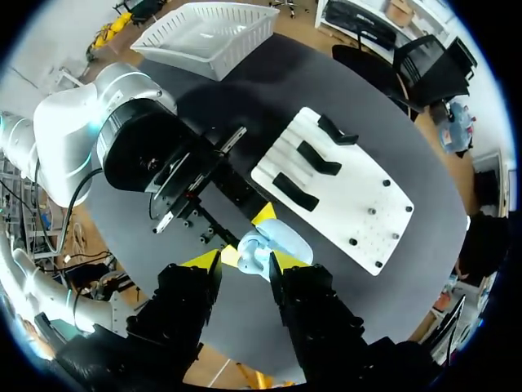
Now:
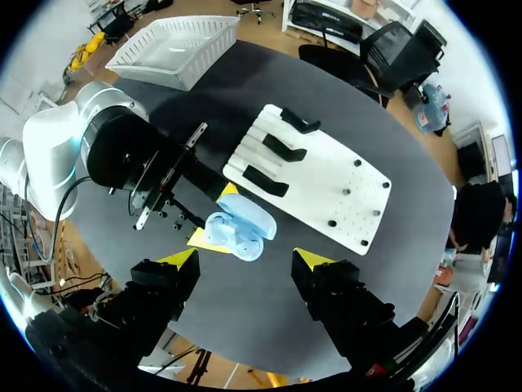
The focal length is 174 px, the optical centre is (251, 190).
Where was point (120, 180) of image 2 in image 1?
[142, 183]
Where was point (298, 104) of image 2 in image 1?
[333, 111]
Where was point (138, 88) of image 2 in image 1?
[165, 72]
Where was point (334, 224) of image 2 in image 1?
[355, 242]
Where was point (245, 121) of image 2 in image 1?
[279, 122]
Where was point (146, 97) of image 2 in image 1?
[173, 83]
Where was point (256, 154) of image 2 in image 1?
[288, 161]
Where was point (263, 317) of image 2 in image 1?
[268, 323]
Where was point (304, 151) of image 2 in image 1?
[339, 165]
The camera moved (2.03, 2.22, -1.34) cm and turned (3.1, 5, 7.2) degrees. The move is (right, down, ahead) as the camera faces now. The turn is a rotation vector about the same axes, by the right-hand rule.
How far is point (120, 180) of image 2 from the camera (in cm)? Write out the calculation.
In image 1: (142, 183)
Lens distortion: too large to triangulate
Estimated depth ≈ 12.2 cm
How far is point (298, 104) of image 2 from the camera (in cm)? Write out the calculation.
In image 1: (333, 111)
Lens distortion: too large to triangulate
Estimated depth ≈ 30.1 cm
